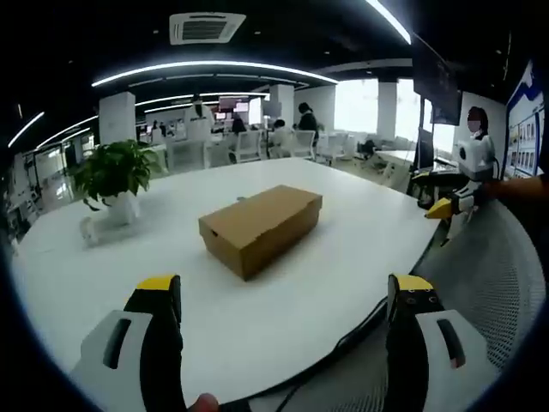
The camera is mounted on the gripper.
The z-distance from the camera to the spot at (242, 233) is 0.34 m.
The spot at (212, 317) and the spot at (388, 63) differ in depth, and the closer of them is the spot at (212, 317).
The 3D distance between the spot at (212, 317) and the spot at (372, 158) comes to 4.71 m.
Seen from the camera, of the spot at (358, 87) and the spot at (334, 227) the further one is the spot at (358, 87).
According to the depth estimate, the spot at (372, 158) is 4.13 m from the camera.
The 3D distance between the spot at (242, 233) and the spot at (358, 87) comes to 5.99 m.
